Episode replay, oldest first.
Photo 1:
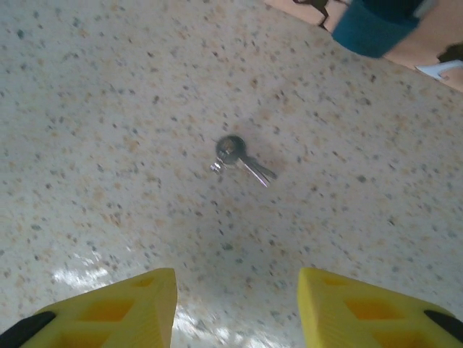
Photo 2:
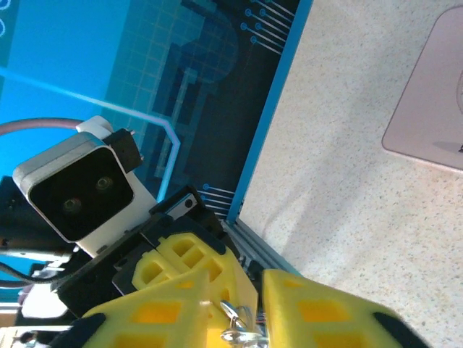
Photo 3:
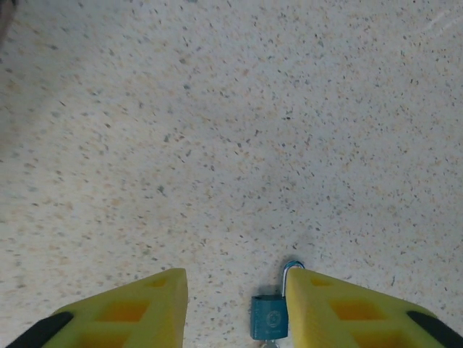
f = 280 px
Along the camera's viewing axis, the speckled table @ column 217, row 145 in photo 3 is 0.186 m out.
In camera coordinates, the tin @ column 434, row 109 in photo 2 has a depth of 0.315 m.
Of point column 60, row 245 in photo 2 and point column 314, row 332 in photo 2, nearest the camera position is point column 314, row 332 in photo 2.
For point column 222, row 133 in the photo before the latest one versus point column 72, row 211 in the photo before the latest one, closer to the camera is point column 72, row 211 in the photo before the latest one.
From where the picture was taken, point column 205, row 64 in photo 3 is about 0.189 m away.
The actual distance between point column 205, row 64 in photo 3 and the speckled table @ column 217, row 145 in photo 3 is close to 0.055 m.
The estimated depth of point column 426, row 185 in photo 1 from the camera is 0.133 m.
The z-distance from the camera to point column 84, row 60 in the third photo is 0.165 m.
